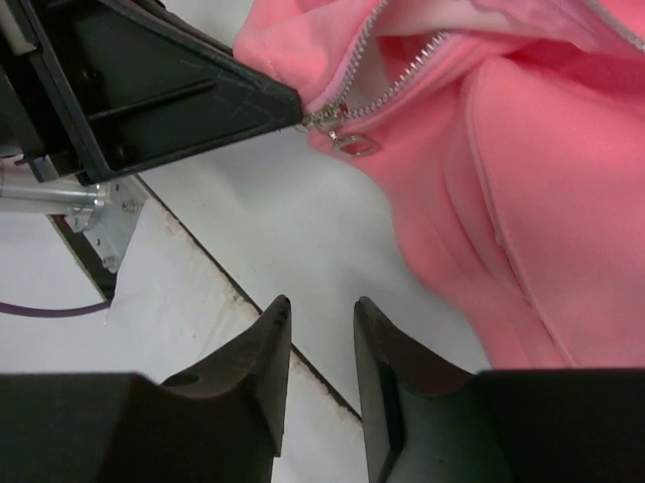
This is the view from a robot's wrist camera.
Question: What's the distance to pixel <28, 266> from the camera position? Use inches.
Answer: 18.4 inches.

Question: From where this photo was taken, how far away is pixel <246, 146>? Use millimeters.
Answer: 264 millimeters.

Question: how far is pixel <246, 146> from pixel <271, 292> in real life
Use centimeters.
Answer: 9.9 centimeters.

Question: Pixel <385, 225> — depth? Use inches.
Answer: 8.2 inches.

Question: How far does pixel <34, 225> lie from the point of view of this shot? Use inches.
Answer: 17.9 inches.

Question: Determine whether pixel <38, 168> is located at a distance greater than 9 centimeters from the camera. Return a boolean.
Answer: True

